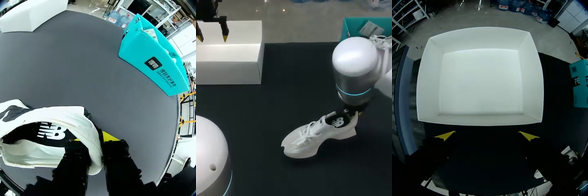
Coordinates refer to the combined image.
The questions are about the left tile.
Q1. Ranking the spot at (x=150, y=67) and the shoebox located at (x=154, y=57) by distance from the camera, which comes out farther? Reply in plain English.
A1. Probably the spot at (x=150, y=67).

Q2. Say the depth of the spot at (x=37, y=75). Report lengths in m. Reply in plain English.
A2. Maybe 0.199 m.

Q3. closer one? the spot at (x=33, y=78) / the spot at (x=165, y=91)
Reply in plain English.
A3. It looks like the spot at (x=33, y=78) is nearer.

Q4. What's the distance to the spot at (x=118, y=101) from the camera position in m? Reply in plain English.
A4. About 0.262 m.

